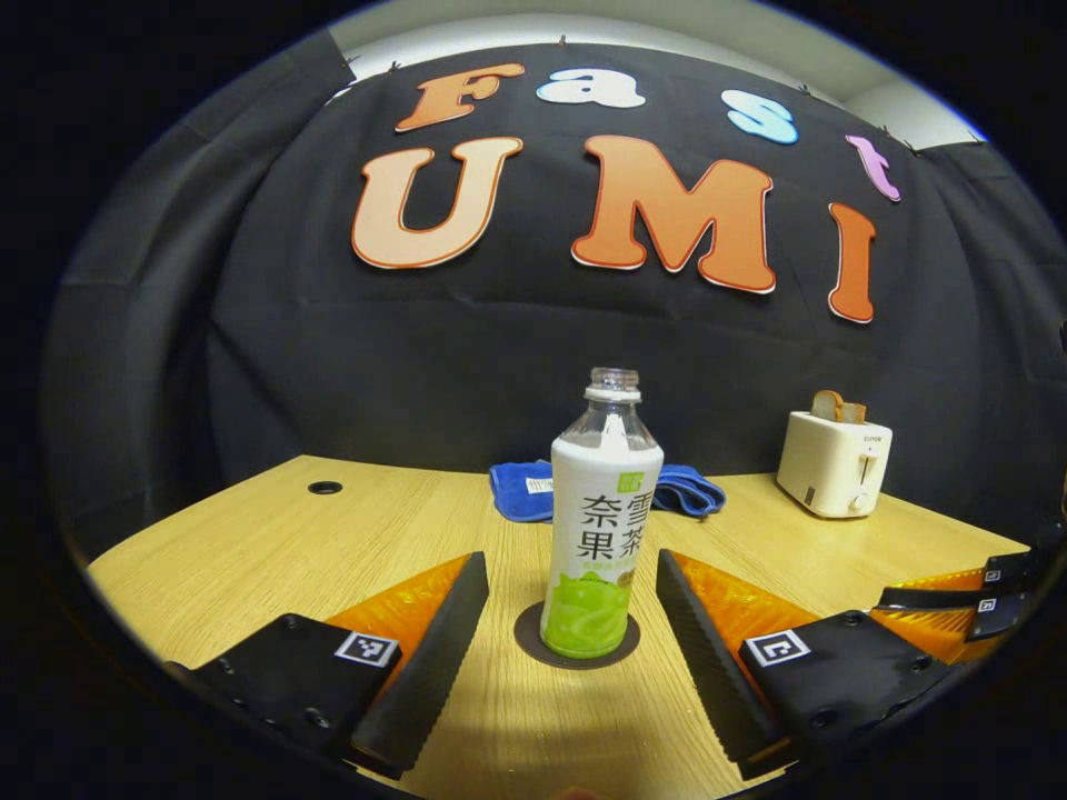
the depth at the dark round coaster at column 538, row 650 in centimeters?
20.4 centimeters.
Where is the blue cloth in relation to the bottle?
The blue cloth is lying on the table behind the bottle.
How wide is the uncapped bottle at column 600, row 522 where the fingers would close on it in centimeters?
5.1 centimeters.
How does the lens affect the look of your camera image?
Fisheye distortion with dark, rounded edges
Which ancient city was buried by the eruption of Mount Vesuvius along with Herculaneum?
Pompeii
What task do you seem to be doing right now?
Grasping or placing a drink bottle
